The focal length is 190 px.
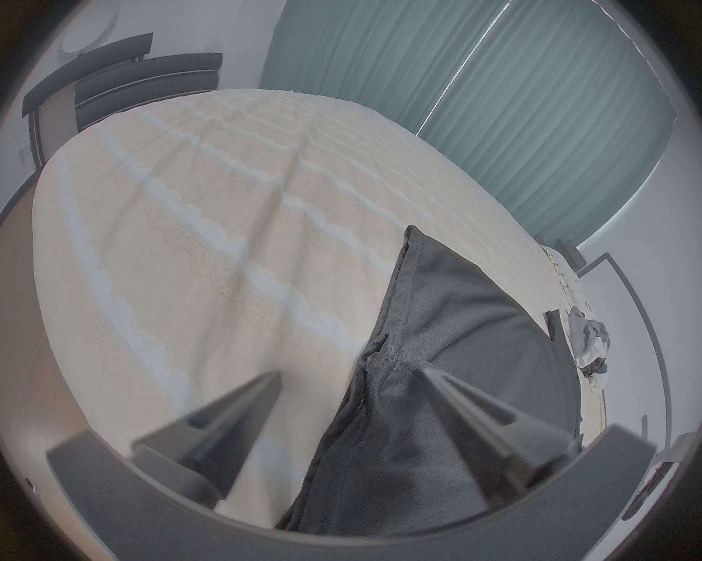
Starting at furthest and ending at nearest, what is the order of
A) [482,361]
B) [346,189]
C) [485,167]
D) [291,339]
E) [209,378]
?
[485,167], [346,189], [482,361], [291,339], [209,378]

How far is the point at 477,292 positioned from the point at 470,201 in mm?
414

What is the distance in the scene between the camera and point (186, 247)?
0.096m

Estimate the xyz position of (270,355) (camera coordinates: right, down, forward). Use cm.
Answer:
(-4.1, 3.9, 9.0)

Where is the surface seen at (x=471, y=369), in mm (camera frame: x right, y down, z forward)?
(102, 74, 134)

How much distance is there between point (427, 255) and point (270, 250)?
0.149m

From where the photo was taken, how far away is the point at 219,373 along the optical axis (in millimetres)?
75

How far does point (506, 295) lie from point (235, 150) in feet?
1.322

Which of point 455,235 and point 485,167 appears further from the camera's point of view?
point 485,167

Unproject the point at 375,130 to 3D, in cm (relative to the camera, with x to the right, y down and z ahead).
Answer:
(7.4, -45.4, 47.9)

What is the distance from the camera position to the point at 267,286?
109 mm

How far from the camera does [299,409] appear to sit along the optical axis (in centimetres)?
8.3

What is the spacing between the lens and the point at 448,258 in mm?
201

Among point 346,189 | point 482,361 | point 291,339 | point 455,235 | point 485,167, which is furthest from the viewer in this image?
point 485,167

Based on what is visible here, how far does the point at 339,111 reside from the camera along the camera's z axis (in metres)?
0.471

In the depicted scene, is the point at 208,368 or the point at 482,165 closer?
the point at 208,368

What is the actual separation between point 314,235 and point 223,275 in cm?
7.4

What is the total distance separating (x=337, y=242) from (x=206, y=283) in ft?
0.329

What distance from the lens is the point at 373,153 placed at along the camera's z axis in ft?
1.067

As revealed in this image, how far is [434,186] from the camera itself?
0.373 m

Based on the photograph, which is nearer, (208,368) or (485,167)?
(208,368)

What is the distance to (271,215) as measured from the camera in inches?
5.44

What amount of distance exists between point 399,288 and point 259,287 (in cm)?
10.4
